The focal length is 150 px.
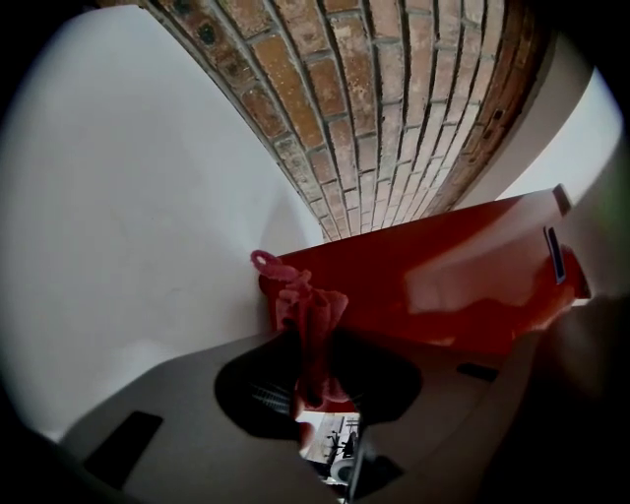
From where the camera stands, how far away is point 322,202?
49.8 cm

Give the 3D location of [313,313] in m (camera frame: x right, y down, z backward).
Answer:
(-0.001, 0.038, -0.091)

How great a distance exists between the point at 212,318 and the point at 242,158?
0.22 metres

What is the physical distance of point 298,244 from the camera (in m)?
0.35

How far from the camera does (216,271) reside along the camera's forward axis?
122 millimetres

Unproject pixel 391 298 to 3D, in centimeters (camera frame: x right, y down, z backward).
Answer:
(6.8, 3.9, -12.1)

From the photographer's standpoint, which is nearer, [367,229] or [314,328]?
[314,328]

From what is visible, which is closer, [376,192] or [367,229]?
[376,192]

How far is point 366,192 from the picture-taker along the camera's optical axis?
18.72 inches

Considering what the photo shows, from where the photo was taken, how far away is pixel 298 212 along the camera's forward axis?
401 millimetres

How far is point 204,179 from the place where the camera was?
4.77 inches

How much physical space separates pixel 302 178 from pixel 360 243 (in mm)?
317

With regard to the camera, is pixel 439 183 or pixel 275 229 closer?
pixel 275 229

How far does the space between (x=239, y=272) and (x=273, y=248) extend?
86 mm

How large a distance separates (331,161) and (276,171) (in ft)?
0.46

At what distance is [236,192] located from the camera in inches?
6.65

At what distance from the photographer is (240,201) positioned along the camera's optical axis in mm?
175

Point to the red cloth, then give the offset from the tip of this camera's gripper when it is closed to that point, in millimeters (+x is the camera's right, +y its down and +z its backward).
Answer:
(308, 324), offset (-12, -9, 20)
